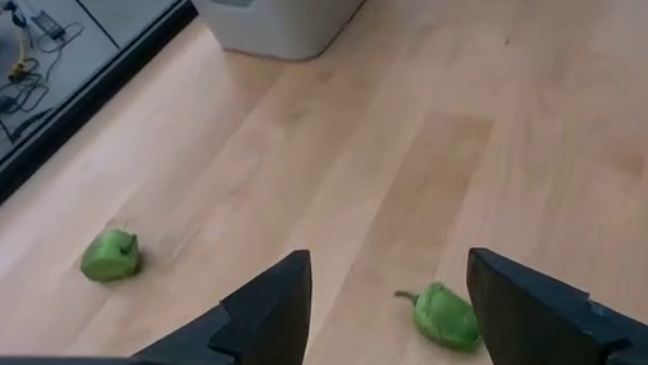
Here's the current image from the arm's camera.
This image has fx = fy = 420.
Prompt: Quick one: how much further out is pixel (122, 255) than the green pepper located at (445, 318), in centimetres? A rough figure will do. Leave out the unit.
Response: 8

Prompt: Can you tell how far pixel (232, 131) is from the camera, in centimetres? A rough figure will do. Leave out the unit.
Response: 35

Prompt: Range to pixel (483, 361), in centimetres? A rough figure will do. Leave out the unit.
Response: 20

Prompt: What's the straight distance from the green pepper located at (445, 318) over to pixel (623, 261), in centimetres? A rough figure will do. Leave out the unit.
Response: 11

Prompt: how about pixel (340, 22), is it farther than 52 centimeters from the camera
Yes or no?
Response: no

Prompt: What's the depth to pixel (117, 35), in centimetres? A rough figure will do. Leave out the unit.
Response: 242

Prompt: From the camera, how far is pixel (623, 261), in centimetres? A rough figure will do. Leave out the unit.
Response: 21

